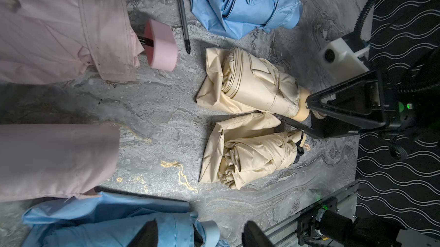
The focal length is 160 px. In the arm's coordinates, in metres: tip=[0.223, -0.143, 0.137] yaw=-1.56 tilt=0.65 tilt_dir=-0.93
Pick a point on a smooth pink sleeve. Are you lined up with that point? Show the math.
Smooth pink sleeve: at (41, 163)
Spot straight below the gripper: (147, 172)
Gap right in the picture ≈ -0.083 m
Gap up in the picture ≈ 0.033 m
Picture right, in the arm's axes = (cos(yaw), sin(yaw)) = (cos(-1.56), sin(-1.56)) = (0.011, -1.000)
Picture up, in the arm's axes = (-sin(yaw), cos(yaw)) = (1.000, 0.011)
Move = gap right * picture right + gap up * picture up = -0.083 * (0.011, -1.000) + 0.033 * (1.000, 0.011) = (0.032, 0.083) m
Goal = tip + move = (0.223, -0.143) + (0.032, 0.083) = (0.255, -0.060) m
Length of the move = sqrt(0.032^2 + 0.083^2) = 0.089 m
Lined up (within 0.02 m)? 0.089 >= 0.02, so no
